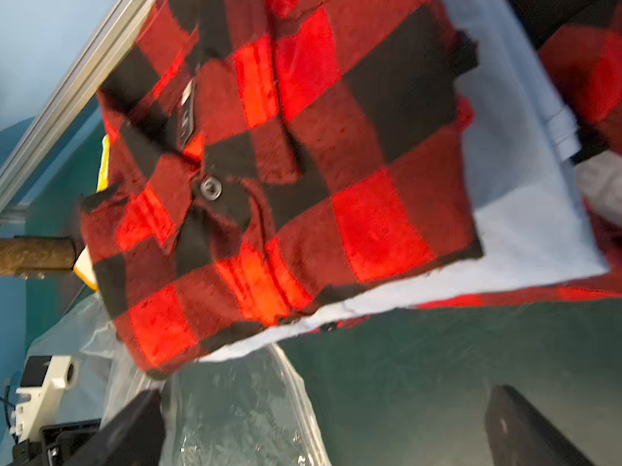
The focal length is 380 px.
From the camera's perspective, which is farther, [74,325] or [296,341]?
[74,325]

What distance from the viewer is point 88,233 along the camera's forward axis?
10.99 inches

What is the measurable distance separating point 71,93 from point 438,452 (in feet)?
1.908

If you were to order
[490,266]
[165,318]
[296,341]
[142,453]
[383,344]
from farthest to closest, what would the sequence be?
[296,341] > [383,344] > [165,318] > [490,266] > [142,453]

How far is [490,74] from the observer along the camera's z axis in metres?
0.153

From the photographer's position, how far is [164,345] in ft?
0.794

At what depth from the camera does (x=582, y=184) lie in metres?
0.182

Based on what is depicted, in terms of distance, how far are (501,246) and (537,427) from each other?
3.80 inches

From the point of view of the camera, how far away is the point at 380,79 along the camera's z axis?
0.452 ft

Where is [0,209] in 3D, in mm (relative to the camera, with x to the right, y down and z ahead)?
(-607, -45, 755)

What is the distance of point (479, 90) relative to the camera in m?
0.156

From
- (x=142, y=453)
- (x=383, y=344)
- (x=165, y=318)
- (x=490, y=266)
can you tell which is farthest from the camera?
(x=383, y=344)

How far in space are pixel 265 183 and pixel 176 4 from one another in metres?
0.125

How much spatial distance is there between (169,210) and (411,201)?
161 mm

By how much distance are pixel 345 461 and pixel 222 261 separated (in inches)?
7.46

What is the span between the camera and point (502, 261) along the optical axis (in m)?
0.164

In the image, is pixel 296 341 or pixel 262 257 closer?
pixel 262 257

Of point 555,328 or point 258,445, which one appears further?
point 258,445

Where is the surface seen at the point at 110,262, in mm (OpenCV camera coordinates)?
(-138, 18, 267)

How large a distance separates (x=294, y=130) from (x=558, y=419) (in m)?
0.211

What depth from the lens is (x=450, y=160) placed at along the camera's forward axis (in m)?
0.130

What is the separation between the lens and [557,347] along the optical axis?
225 mm

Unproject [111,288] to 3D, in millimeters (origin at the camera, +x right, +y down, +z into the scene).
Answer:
(-134, 34, 262)
